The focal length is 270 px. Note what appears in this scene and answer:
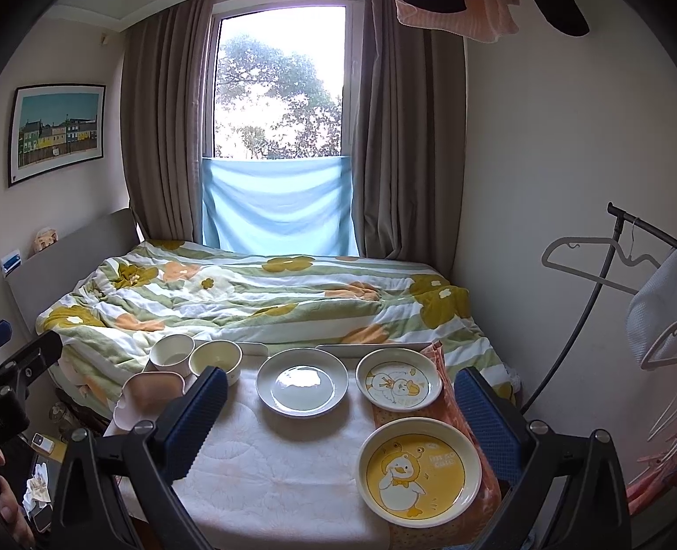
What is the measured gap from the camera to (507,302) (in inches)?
37.65

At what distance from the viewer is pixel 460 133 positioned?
1262 millimetres

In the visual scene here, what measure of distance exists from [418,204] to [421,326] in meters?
0.789

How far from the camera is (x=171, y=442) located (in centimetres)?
5.8

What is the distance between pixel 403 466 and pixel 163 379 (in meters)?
0.451

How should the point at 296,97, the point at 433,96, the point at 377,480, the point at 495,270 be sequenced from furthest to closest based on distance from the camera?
the point at 296,97 → the point at 433,96 → the point at 495,270 → the point at 377,480

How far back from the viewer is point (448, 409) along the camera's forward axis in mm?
414

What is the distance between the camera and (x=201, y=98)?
4.004 ft

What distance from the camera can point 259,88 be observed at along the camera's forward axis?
1358mm

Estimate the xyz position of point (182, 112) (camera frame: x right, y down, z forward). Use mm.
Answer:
(-924, -990, 1187)

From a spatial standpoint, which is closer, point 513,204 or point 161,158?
point 513,204

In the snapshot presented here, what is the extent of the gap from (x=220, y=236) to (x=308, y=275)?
82.7 centimetres

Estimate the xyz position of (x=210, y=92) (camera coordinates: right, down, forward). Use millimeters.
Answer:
(-813, -1178, 1275)

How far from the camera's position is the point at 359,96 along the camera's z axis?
1269 millimetres

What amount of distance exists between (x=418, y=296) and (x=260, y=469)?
87.2cm

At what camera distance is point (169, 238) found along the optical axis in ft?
4.989

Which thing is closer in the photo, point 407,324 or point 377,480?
point 377,480

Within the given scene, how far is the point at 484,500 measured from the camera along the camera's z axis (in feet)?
0.803

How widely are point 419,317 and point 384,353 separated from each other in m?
0.443

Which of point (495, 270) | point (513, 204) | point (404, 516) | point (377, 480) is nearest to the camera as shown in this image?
point (404, 516)

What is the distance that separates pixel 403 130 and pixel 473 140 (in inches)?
15.33

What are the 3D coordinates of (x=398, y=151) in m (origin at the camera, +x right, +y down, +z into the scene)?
(0.319, -0.662, 1.300)

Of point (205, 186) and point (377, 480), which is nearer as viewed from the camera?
point (377, 480)
